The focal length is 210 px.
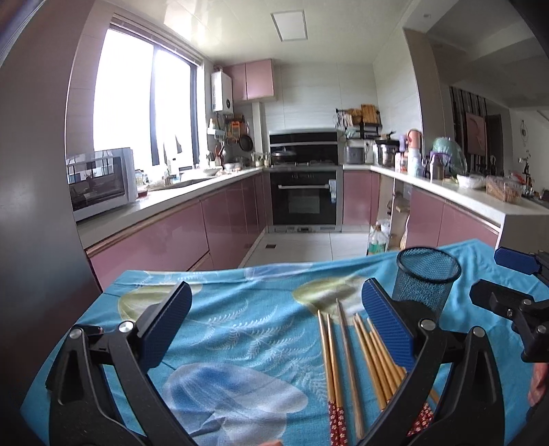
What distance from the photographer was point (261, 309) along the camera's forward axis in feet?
0.956

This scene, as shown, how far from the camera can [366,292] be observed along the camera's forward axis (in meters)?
0.104

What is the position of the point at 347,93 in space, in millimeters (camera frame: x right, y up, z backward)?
(954, 1725, -2353)

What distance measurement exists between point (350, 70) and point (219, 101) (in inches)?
71.30

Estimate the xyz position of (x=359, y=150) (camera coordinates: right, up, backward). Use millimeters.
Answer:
(926, 803, -2154)

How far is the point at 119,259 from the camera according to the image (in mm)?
533

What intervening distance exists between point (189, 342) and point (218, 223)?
44.39 inches

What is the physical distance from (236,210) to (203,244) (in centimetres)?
56.2

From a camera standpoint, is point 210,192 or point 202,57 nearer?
point 210,192

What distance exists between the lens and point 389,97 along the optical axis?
186.3 cm

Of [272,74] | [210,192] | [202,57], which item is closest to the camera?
[210,192]

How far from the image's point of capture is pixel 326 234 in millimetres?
2404

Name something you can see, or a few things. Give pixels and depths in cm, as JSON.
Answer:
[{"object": "bench", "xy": [240, 326], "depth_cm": 25.7}]

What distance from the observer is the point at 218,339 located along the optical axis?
23.1 cm

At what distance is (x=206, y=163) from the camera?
86.46 inches

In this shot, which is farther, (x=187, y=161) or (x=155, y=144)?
(x=187, y=161)

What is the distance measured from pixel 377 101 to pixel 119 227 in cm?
306.0

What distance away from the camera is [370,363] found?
17.7 cm
